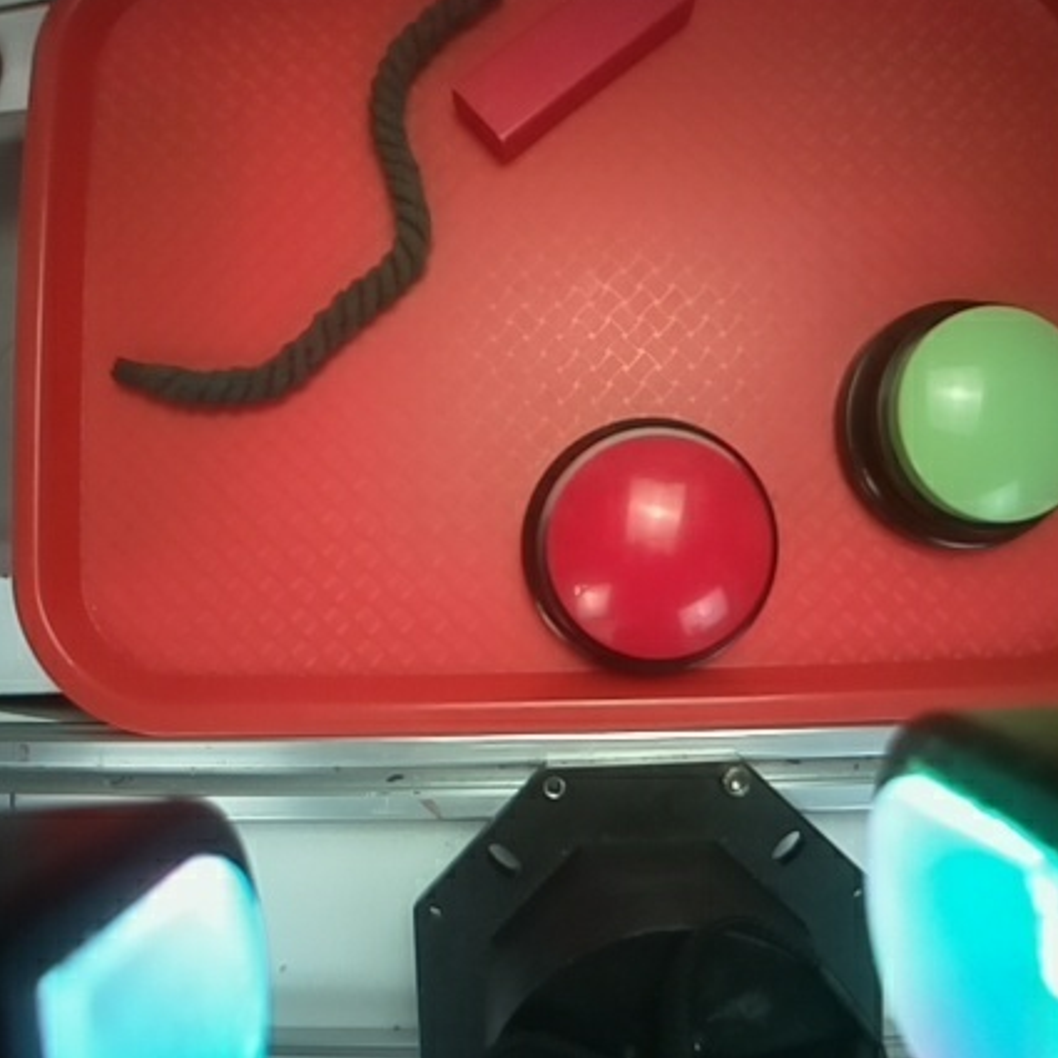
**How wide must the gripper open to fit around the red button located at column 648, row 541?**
about 0.083 meters

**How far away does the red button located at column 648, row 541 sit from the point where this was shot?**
about 0.263 meters

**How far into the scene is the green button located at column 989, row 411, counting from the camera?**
about 0.262 meters

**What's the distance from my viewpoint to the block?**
about 0.290 meters

